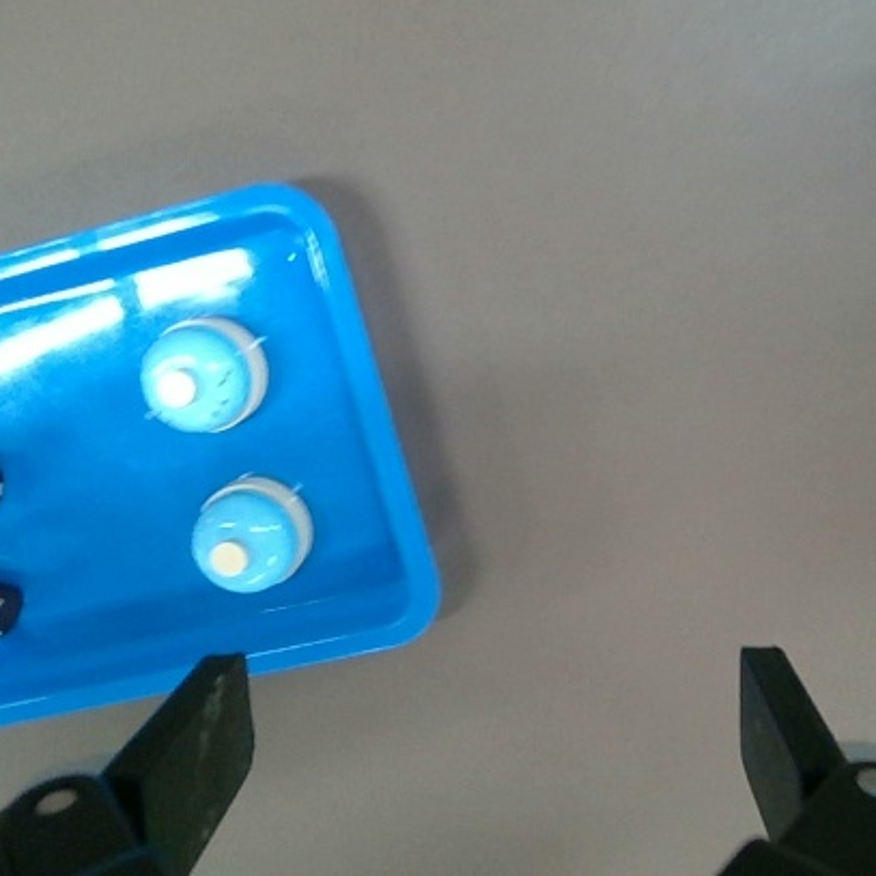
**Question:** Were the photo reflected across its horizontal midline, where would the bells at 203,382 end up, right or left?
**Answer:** left

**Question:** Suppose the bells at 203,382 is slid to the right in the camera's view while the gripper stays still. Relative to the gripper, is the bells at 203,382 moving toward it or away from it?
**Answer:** toward it

